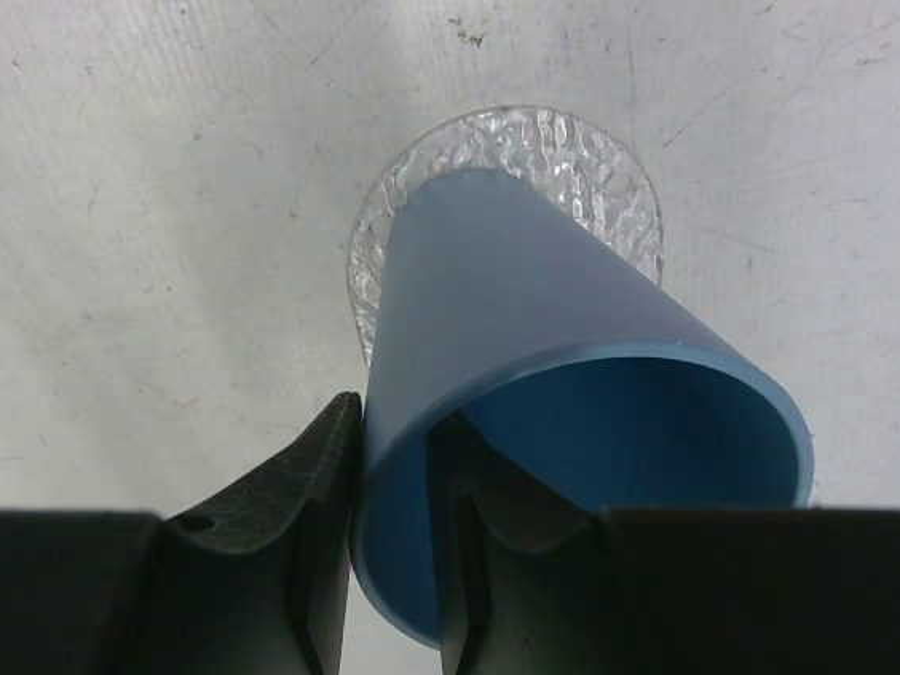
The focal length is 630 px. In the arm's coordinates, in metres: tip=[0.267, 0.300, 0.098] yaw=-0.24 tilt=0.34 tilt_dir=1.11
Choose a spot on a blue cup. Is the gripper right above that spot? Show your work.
Blue cup: at (514, 323)
Where the gripper would land: (375, 252)
Offset right in the picture ≈ 0.019 m
Offset up in the picture ≈ 0.039 m (measured parallel to the ground, though from here the point appears below the landing spot)
Picture right, in the arm's axes = (cos(yaw), sin(yaw)) = (cos(-0.24), sin(-0.24)) = (0.971, -0.238)
Picture up, in the arm's axes = (-sin(yaw), cos(yaw)) = (0.238, 0.971)
Move = offset right · picture right + offset up · picture up = 0.019 · (0.971, -0.238) + 0.039 · (0.238, 0.971) = (0.028, 0.033) m
Goal = tip + move = (0.267, 0.300) + (0.028, 0.033) = (0.295, 0.333) m
Distance to move = √(0.028² + 0.033²) = 0.043 m
Lined up (within 0.02 m)? 0.043 ≥ 0.02, so no
